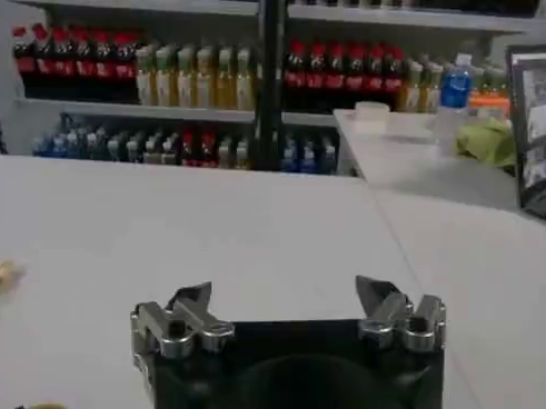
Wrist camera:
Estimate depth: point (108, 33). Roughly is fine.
136 cm
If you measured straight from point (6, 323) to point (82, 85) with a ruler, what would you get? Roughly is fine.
129 cm
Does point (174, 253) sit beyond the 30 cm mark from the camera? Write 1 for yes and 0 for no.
1
